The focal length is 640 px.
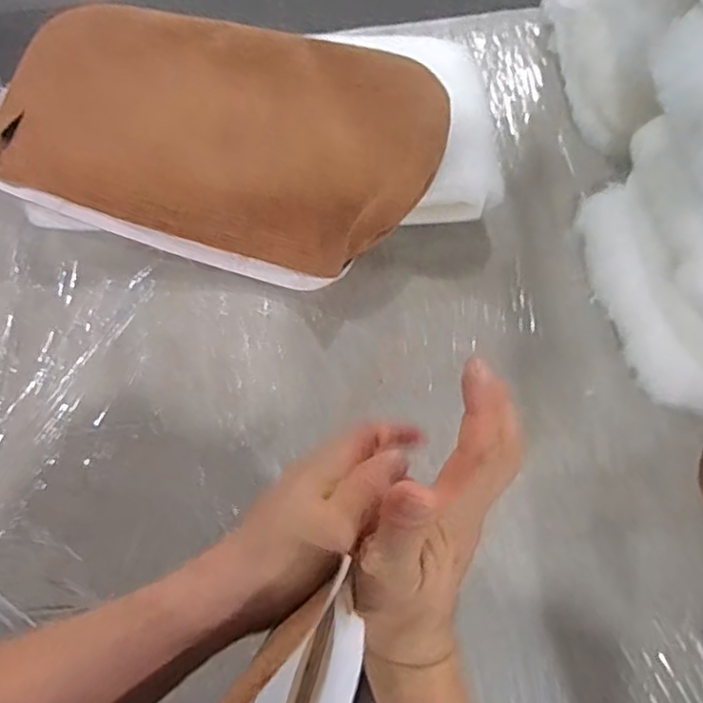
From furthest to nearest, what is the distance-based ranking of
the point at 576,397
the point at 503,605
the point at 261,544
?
the point at 576,397
the point at 503,605
the point at 261,544

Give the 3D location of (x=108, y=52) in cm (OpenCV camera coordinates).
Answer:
(-25.3, -31.3, 62.3)

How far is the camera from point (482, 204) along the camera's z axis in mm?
655

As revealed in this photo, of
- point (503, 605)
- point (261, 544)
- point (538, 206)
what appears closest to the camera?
point (261, 544)

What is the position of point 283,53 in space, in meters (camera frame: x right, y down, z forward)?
(-0.072, -0.308, 0.643)

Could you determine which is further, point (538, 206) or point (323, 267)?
point (538, 206)

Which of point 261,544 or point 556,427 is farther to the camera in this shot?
point 556,427

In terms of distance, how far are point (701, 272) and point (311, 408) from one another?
330 mm

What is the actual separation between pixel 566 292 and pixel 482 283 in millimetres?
79

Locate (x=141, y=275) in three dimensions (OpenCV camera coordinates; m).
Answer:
(-0.214, -0.078, 0.618)

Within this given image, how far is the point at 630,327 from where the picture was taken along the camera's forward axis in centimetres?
61.7

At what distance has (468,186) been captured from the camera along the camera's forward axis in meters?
0.637

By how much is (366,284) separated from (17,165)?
14.33 inches

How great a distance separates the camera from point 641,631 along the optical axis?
56.7 cm

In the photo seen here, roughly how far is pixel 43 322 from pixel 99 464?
0.153 metres

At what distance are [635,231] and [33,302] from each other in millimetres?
568

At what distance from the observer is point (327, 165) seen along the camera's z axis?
0.617 m

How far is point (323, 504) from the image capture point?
355 mm

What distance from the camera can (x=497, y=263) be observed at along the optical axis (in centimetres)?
67.3

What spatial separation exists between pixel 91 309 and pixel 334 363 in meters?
0.244

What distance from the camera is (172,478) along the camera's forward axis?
560mm

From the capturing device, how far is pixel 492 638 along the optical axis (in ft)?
1.834

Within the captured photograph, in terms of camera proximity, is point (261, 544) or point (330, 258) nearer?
point (261, 544)
